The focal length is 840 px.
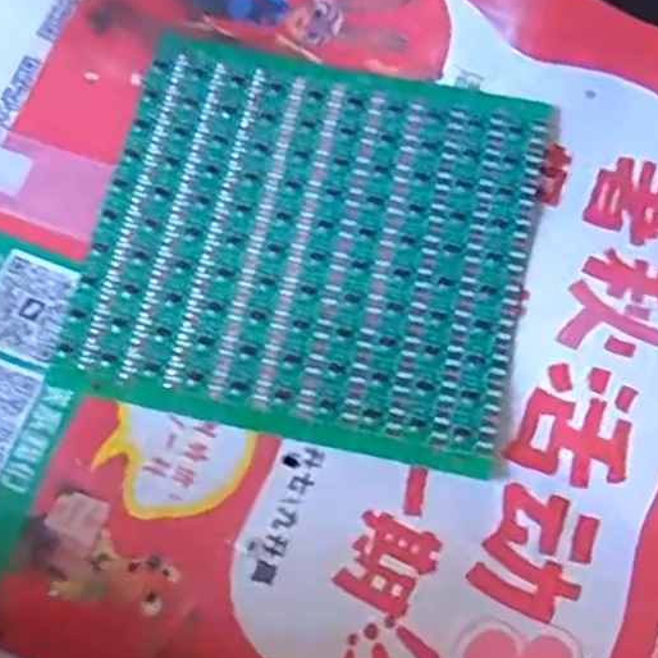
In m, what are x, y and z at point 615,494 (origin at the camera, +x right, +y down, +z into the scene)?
(0.062, 0.036, 0.182)

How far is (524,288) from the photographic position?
194 millimetres

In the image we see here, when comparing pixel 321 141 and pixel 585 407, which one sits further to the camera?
pixel 321 141

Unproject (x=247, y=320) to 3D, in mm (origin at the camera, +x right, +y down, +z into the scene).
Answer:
(-19, -2, 192)

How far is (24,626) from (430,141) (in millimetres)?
143

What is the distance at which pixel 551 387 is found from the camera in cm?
18.8

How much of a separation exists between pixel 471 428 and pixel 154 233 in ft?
0.28

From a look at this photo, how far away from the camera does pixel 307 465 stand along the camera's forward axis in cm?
18.3

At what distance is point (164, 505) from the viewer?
0.18 metres

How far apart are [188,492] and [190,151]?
0.272ft

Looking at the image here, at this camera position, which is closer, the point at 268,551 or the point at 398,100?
the point at 268,551

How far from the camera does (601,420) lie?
185mm

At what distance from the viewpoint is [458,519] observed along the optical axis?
0.587 ft

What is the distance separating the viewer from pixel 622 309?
0.19 meters

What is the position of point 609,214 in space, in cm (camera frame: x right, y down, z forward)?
(6.8, -2.8, 20.3)

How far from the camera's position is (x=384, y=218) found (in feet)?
0.66

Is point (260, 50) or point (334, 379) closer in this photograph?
point (334, 379)

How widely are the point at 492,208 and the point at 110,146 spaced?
0.308ft

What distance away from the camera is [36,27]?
0.745 ft

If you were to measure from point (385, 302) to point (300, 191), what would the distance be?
35 mm

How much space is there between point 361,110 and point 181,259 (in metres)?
0.06
